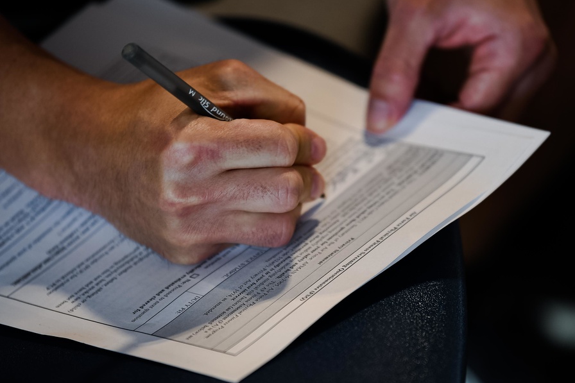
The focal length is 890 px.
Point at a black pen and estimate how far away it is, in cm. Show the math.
Location: (172, 82)
Endpoints: (124, 47), (229, 120)
Apparent size = √((229 - 124)² + (120 - 47)²) = 128 px
Actual size ≈ 6.2 cm
Depth = focal length · actual size / apparent size = 890 · 6.2 / 128 = 43.1 cm
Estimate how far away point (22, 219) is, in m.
0.510
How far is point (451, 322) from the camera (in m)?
0.452
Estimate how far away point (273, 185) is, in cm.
46.1
